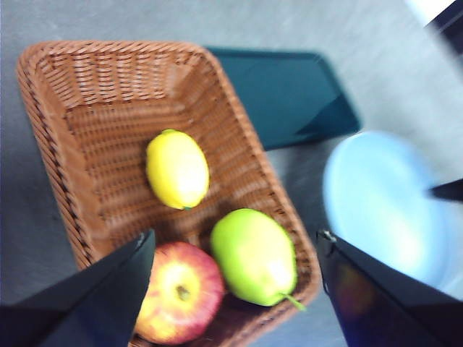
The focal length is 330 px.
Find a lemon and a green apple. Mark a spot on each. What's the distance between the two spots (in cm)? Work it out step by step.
Lemon: pixel (177, 170), depth ≈ 29.3 cm
Green apple: pixel (255, 254), depth ≈ 27.3 cm
Gap across the image ≈ 9.8 cm
Depth gap = 29.3 − 27.3 = 2.0 cm
Straight-line distance = √(gap across the image² + depth gap²) = √(9.8² + 2.0²) = 10.0 cm
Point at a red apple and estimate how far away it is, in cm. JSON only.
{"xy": [181, 293], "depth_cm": 24.1}
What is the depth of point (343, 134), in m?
0.510
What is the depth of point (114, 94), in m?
0.347
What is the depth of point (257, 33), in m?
0.525
